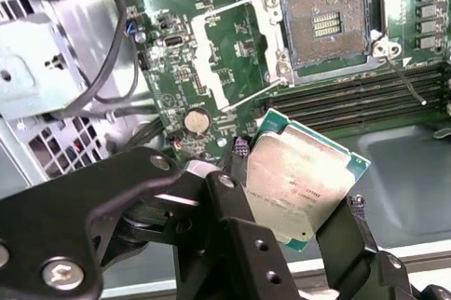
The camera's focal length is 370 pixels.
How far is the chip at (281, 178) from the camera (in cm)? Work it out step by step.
Actual size ~ 4.2 cm
Opposite edges: (246, 159), (336, 207)
Apparent size = sqrt((336 - 246)**2 + (207 - 159)**2) = 102 px
Distance = focal length * actual size / apparent size = 370 * 4.2 / 102 = 15.2 cm
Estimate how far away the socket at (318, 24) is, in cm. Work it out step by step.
Actual size ~ 5.7 cm
Opposite edges: (286, 31), (367, 14)
Apparent size = sqrt((367 - 286)**2 + (31 - 14)**2) = 83 px
Distance = focal length * actual size / apparent size = 370 * 5.7 / 83 = 25.4 cm
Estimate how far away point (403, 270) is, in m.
0.12
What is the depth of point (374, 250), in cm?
13.0
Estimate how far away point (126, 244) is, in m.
0.10
